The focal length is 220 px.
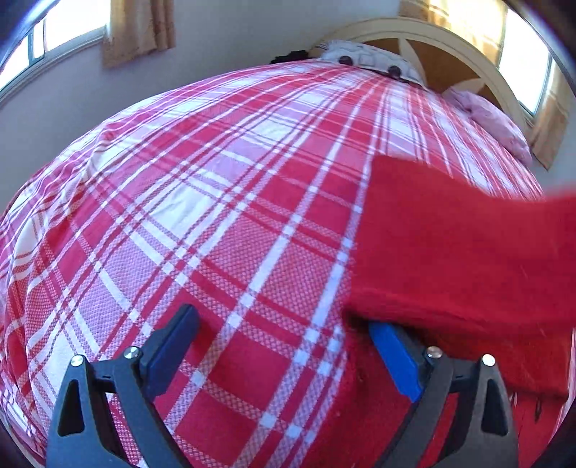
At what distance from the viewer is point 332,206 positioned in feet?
0.602

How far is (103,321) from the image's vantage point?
0.108 meters

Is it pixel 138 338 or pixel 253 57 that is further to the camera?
pixel 253 57

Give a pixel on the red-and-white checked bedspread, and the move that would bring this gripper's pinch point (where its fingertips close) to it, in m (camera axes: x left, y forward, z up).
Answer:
(202,223), offset (0.062, 0.034, 0.053)

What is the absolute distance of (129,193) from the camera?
0.178 meters

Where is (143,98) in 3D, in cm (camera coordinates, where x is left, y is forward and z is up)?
(79.9, 87.5, 86.0)

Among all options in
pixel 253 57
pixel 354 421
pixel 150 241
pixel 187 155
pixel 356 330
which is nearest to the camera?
pixel 354 421

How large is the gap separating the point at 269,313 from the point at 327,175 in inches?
5.81

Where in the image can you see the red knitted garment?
[461, 252]

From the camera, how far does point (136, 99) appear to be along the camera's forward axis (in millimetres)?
838

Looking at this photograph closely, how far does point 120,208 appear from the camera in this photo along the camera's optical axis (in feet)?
0.547

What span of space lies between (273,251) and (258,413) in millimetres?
105

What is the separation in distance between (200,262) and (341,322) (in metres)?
0.100

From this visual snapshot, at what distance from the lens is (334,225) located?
171 mm

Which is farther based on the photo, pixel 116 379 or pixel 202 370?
pixel 202 370

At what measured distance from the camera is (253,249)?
0.502ft

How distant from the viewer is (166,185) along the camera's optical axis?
187mm

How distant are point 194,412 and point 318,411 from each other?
6.7 cm

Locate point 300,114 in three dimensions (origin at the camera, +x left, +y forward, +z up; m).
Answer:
(-0.031, 0.303, 0.208)
